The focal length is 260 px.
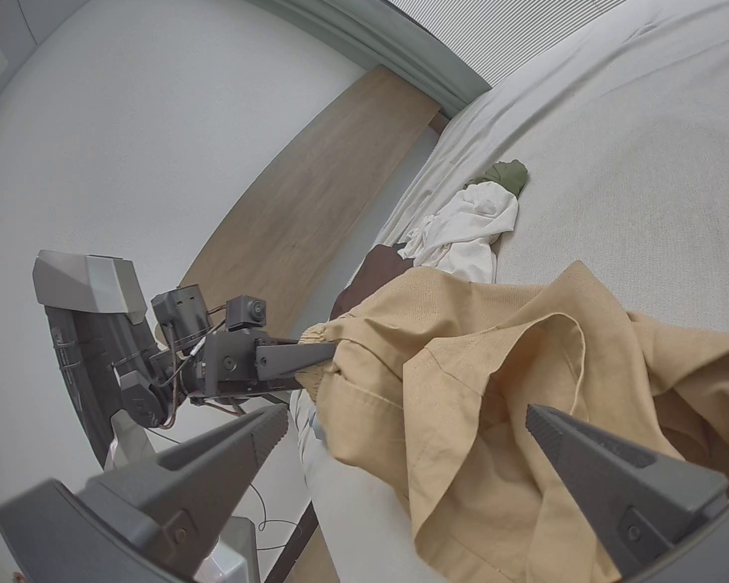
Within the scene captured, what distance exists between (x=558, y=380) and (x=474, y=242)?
22.4cm

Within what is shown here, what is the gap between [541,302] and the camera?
0.137 m

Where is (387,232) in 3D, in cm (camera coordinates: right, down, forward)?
(7.2, -18.9, 81.9)

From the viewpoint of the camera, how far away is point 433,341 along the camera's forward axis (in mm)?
168

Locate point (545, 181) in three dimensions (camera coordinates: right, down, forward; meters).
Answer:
(0.239, -0.147, 0.276)

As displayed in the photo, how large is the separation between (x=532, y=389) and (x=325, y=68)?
146.7 cm

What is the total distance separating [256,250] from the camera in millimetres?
844

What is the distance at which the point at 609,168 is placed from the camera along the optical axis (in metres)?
0.184

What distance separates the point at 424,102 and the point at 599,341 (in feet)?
4.434

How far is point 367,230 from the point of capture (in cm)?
98.1

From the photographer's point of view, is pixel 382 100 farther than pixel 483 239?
Yes

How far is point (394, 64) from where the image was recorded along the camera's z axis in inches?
37.81

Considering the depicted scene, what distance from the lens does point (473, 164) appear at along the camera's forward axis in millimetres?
518

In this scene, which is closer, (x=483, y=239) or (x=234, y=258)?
(x=483, y=239)

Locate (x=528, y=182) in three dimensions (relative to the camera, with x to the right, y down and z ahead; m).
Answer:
(0.234, -0.158, 0.309)

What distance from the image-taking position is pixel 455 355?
13.9 cm

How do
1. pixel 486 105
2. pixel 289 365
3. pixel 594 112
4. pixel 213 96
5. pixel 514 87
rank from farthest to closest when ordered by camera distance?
pixel 213 96 → pixel 486 105 → pixel 514 87 → pixel 594 112 → pixel 289 365

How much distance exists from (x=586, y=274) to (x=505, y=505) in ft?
0.489

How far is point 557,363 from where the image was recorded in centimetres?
11.0

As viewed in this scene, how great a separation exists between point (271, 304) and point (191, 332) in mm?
619

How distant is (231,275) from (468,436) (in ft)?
2.848

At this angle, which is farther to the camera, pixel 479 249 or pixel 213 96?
pixel 213 96

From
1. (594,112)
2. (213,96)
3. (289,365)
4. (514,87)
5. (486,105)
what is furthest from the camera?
(213,96)
